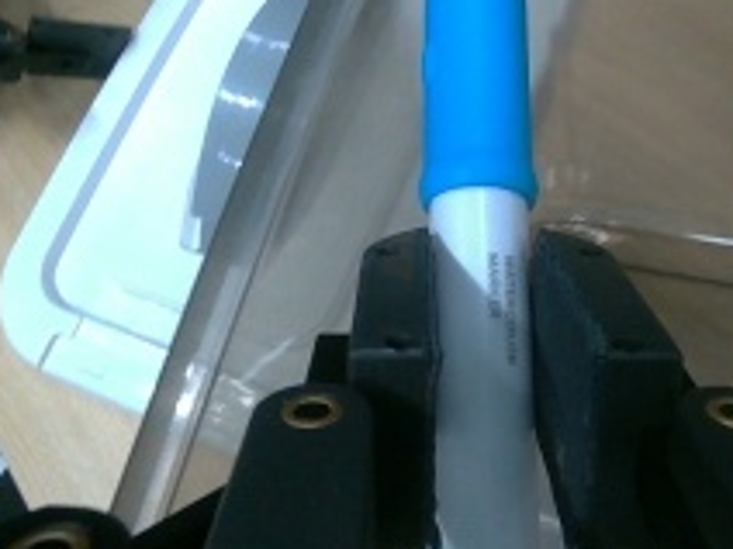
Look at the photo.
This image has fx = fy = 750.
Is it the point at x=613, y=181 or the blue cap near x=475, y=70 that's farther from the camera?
The point at x=613, y=181.
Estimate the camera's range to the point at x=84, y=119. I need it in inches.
12.3 in.
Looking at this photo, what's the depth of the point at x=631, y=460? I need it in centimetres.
7.7 cm.
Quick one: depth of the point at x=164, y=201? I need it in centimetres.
29.2 cm.
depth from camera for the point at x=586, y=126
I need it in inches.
10.3 in.
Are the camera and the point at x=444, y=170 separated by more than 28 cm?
Nope.
